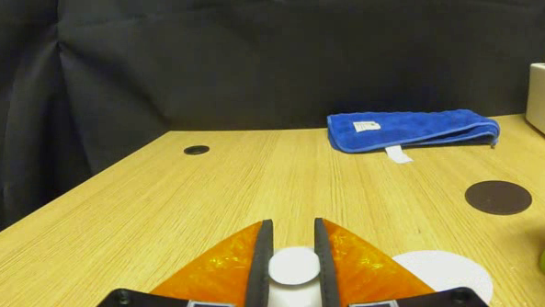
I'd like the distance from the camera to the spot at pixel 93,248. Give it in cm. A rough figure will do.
about 28 centimetres
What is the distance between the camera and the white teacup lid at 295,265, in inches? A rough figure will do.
about 5 inches
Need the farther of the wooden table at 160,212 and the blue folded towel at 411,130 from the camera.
the blue folded towel
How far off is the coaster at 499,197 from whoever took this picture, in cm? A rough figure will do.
about 31 centimetres
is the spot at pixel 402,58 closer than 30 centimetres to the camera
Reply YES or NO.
NO
